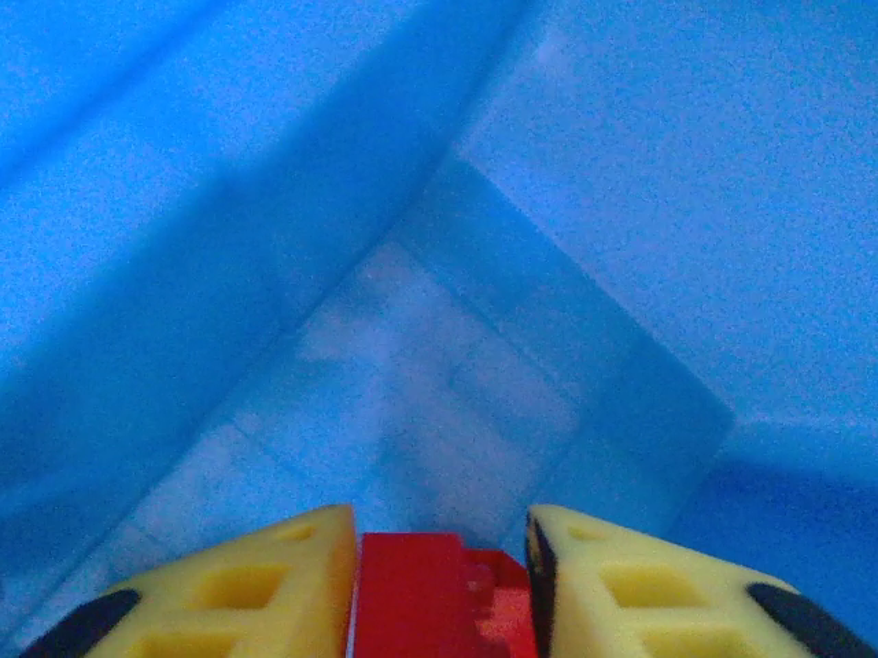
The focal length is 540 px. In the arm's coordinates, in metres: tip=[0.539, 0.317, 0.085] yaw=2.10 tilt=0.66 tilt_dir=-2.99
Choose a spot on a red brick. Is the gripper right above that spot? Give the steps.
Red brick: pixel (428, 601)
Where the gripper would land: (381, 489)
Offset right in the picture ≈ -0.007 m (as if seen from straight overhead; perspective puts the point's pixel right of the landing spot)
Offset up in the picture ≈ -0.005 m
Picture right, in the arm's axes = (cos(yaw), sin(yaw)) = (cos(2.10), sin(2.10)) = (-0.505, 0.863)
Picture up, in the arm's axes = (-sin(yaw), cos(yaw)) = (-0.863, -0.505)
Move = offset right × picture right + offset up × picture up = -0.007 × (-0.505, 0.863) + (-0.005) × (-0.863, -0.505) = (0.008, -0.004) m
Target = tip + move = (0.539, 0.317) + (0.008, -0.004) = (0.547, 0.313) m
Length of the move = √(0.008² + (-0.004)²) = 0.009 m
Lined up (within 0.02 m)? 0.009 < 0.02, so yes
